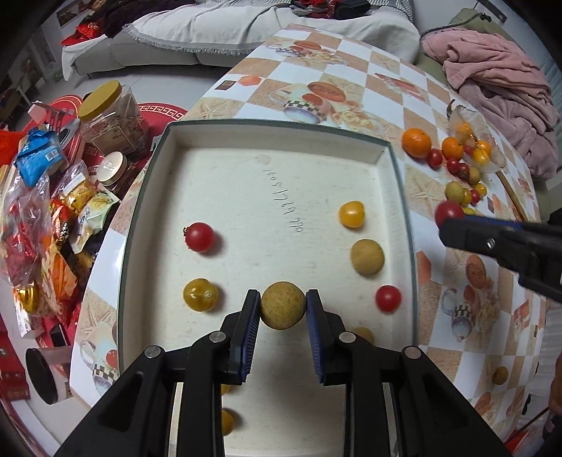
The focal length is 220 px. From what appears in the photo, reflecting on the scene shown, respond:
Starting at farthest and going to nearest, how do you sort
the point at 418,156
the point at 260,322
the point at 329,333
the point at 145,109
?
the point at 145,109 → the point at 418,156 → the point at 260,322 → the point at 329,333

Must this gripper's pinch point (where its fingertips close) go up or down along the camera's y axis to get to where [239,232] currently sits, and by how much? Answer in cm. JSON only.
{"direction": "up", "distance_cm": 4.1}

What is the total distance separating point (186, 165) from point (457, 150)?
13.17 inches

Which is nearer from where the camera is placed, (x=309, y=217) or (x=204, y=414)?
(x=204, y=414)

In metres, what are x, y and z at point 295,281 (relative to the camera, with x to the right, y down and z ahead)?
(0.009, 0.030, 0.159)

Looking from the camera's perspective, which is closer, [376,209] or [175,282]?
[175,282]

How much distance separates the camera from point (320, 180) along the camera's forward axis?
0.19 m

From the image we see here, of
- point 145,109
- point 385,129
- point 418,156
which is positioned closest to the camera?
point 418,156

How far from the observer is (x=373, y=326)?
155 millimetres

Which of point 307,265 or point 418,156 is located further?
point 418,156

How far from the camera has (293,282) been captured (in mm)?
159

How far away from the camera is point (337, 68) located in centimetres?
26.0

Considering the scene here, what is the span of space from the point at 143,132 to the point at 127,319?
1.504ft

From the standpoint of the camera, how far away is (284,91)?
0.23 m

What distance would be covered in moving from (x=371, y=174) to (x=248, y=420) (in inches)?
9.77

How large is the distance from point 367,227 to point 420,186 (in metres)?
0.10

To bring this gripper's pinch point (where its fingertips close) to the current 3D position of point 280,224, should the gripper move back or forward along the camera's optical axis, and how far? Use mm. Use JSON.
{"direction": "forward", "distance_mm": 41}

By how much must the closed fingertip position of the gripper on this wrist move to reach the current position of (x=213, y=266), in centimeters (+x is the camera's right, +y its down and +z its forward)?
(-5.2, -1.5, 2.5)

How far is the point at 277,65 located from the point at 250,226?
0.26 meters

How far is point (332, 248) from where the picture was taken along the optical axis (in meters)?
0.17

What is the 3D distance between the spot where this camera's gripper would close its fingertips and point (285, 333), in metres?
0.04

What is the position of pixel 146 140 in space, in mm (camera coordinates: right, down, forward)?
(-318, -234, 395)

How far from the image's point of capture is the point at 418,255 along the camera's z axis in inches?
7.15

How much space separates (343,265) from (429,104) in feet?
1.19

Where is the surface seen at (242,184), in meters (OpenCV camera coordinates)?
(-0.035, -0.048, 0.179)

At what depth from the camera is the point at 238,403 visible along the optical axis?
127 millimetres

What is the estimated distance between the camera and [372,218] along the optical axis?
184 mm
